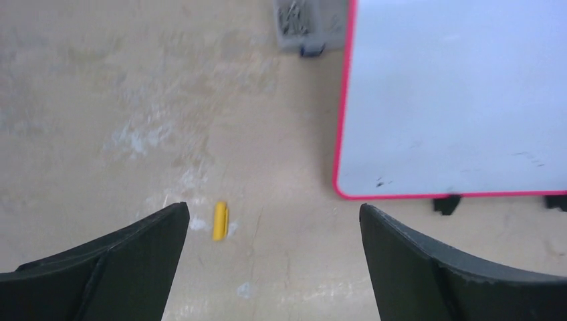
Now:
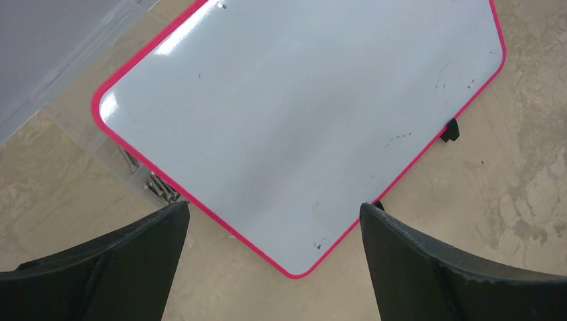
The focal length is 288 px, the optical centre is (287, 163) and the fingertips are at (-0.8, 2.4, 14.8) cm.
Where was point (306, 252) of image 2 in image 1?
[368, 178]
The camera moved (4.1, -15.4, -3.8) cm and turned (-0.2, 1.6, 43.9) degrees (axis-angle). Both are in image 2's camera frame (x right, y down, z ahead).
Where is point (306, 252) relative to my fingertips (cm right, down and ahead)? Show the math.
In image 1: (368, 178)
Lens distortion: small
Corrected for the turn = (368, 178) rotated by (0.2, -1.6, -43.9) degrees = (348, 120)
Disparity in y = 120 - 252 = -132 px
Pixels from centre = 120 - 163 = -43 px
Depth = (focal length * move down - pixels from centre * move ahead) / disparity = (288 * (-15.4) - (-43) * (-3.8)) / (-132) = (-4435.2 - 163.4) / (-132) = -4598.6 / (-132) = 34.8 cm
Right of the camera = (x - centre x) * depth / focal length = (306 - 287) * 34.8 / 288 = 2.3 cm
Down from the camera = (y - centre y) * depth / focal length = (252 - 163) * 34.8 / 288 = 10.8 cm
From the fingertips = (right, down, depth) - fingertips = (2.3, 10.8, 34.8) - (-0.8, 2.4, 14.8) = (3.1, 8.4, 20.0) cm
If I closed now, would that point be between the fingertips? no
